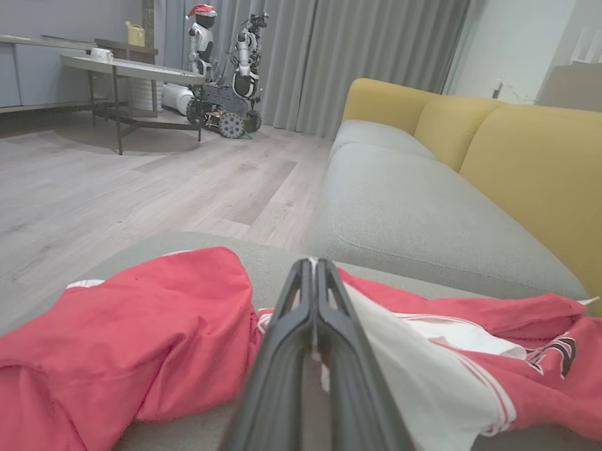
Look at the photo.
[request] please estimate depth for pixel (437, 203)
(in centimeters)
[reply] 79.8cm
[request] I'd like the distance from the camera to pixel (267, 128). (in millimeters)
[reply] 3483mm
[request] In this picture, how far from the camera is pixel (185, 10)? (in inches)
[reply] 132.2in
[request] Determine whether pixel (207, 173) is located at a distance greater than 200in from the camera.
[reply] No
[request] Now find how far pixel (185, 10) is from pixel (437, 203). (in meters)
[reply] 3.676m
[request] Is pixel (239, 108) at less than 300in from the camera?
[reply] Yes
